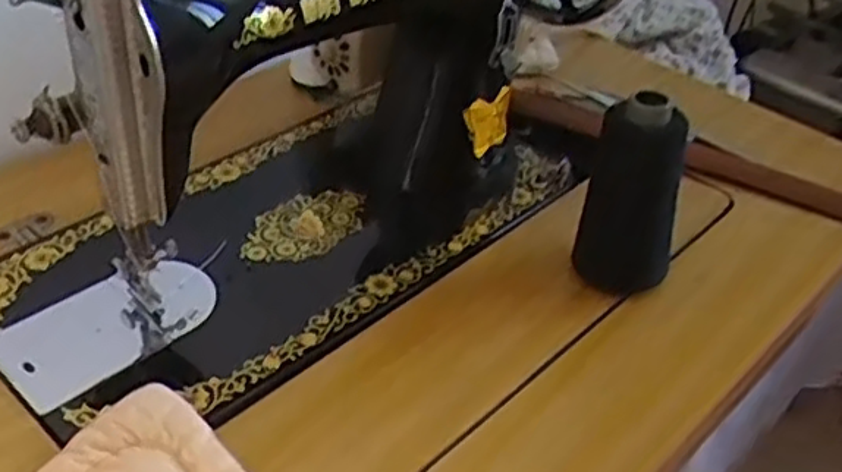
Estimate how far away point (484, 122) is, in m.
0.571
